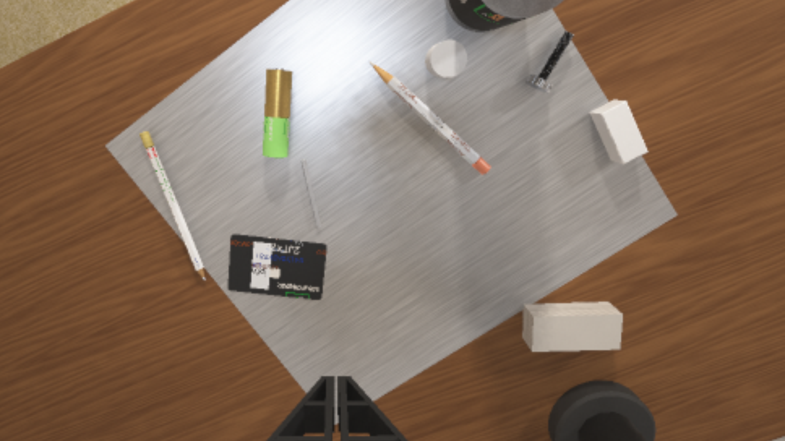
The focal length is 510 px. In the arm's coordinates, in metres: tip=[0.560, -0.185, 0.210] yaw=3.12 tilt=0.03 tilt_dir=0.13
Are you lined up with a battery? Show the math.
Battery: pixel (276, 112)
Going straight down, the gripper lands at: (344, 203)
Error right in the image ≈ -0.055 m
Error up in the image ≈ 0.079 m
Image right, in the arm's axes = (cos(yaw), sin(yaw)) = (cos(3.12), sin(3.12)) = (-1.000, 0.022)
Image up, in the arm's axes = (-sin(yaw), cos(yaw)) = (-0.022, -1.000)
Move = error right × image right + error up × image up = -0.055 × (-1.000, 0.022) + 0.079 × (-0.022, -1.000) = (0.053, -0.080) m
Goal = tip + move = (0.560, -0.185) + (0.053, -0.080) = (0.613, -0.265) m
Distance to move = √(0.053² + (-0.080)²) = 0.096 m
Lined up (within 0.02 m)? 0.096 ≥ 0.02, so no
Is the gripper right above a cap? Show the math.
Cap: pixel (446, 59)
Going straight down, the gripper lands at: (344, 203)
Error right in the image ≈ 0.077 m
Error up in the image ≈ 0.119 m
Image right, in the arm's axes = (cos(yaw), sin(yaw)) = (cos(3.12), sin(3.12)) = (-1.000, 0.022)
Image up, in the arm's axes = (-sin(yaw), cos(yaw)) = (-0.022, -1.000)
Move = error right × image right + error up × image up = 0.077 × (-1.000, 0.022) + 0.119 × (-0.022, -1.000) = (-0.080, -0.117) m
Goal = tip + move = (0.560, -0.185) + (-0.080, -0.117) = (0.480, -0.302) m
Distance to move = √((-0.080)² + (-0.117)²) = 0.142 m
Lined up (within 0.02 m)? 0.142 ≥ 0.02, so no
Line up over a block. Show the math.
Block: pixel (571, 326)
Going straight down, the gripper lands at: (344, 203)
Error right in the image ≈ 0.193 m
Error up in the image ≈ -0.102 m
Image right, in the arm's axes = (cos(yaw), sin(yaw)) = (cos(3.12), sin(3.12)) = (-1.000, 0.022)
Image up, in the arm's axes = (-sin(yaw), cos(yaw)) = (-0.022, -1.000)
Move = error right × image right + error up × image up = 0.193 × (-1.000, 0.022) + (-0.102) × (-0.022, -1.000) = (-0.191, 0.106) m
Goal = tip + move = (0.560, -0.185) + (-0.191, 0.106) = (0.369, -0.079) m
Distance to move = √((-0.191)² + 0.106²) = 0.218 m
Lined up to begin with (within 0.02 m)? 0.218 ≥ 0.02, so no
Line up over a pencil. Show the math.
Pencil: pixel (432, 120)
Going straight down, the gripper lands at: (344, 203)
Error right in the image ≈ 0.071 m
Error up in the image ≈ 0.072 m
Image right, in the arm's axes = (cos(yaw), sin(yaw)) = (cos(3.12), sin(3.12)) = (-1.000, 0.022)
Image up, in the arm's axes = (-sin(yaw), cos(yaw)) = (-0.022, -1.000)
Move = error right × image right + error up × image up = 0.071 × (-1.000, 0.022) + 0.072 × (-0.022, -1.000) = (-0.073, -0.070) m
Goal = tip + move = (0.560, -0.185) + (-0.073, -0.070) = (0.487, -0.255) m
Distance to move = √((-0.073)² + (-0.070)²) = 0.101 m
Lined up to begin with (within 0.02 m)? 0.101 ≥ 0.02, so no
